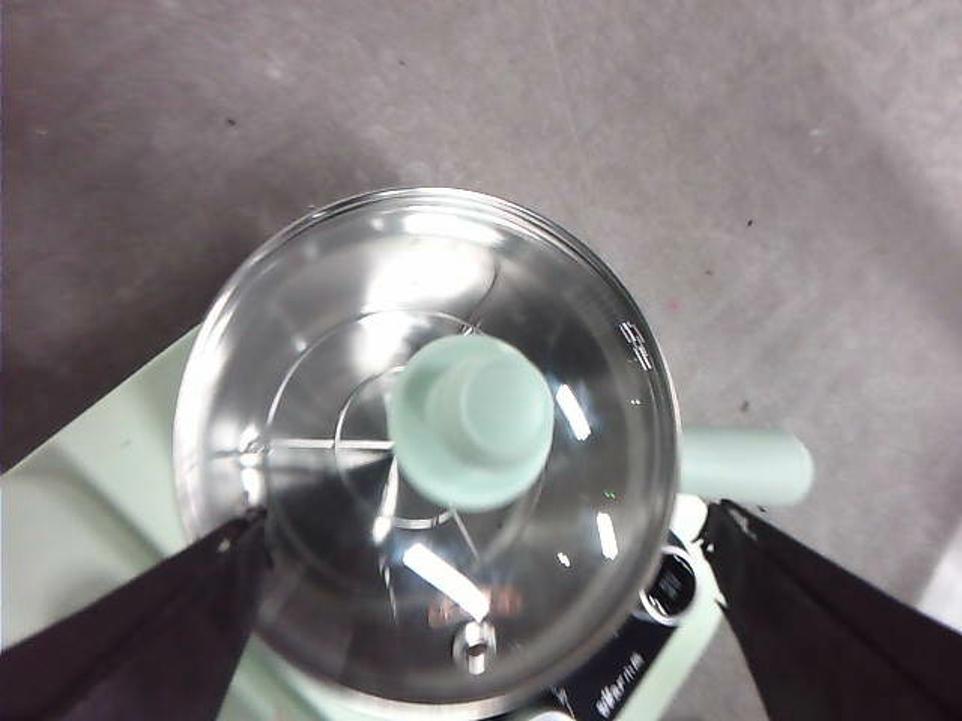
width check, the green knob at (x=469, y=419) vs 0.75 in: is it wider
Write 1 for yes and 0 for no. 1
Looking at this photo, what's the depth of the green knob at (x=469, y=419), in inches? It's about 6.6 in away.
